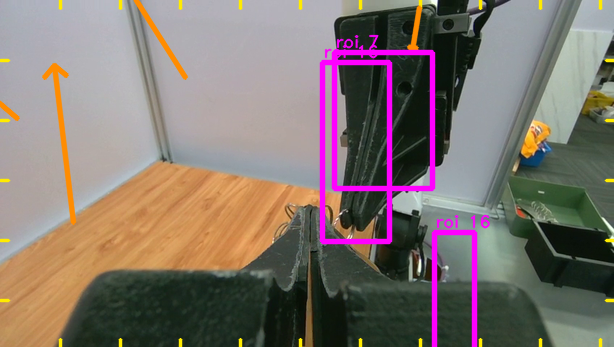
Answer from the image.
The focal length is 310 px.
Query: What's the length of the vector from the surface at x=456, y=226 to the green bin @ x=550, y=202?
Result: about 12.1 in
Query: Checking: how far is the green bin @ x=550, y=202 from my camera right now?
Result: about 33.4 in
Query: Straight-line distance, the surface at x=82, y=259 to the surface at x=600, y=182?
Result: about 142.2 in
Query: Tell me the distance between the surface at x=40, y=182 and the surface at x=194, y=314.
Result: about 34.6 in
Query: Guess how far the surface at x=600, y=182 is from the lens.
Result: about 105.6 in
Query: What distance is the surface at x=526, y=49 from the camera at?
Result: about 26.2 in
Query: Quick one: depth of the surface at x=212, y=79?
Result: about 35.2 in
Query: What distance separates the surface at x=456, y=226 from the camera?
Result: about 30.5 in
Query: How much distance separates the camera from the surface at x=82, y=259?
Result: about 25.0 in
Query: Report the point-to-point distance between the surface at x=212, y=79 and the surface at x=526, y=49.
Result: about 30.7 in
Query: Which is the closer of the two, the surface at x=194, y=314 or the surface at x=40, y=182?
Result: the surface at x=194, y=314
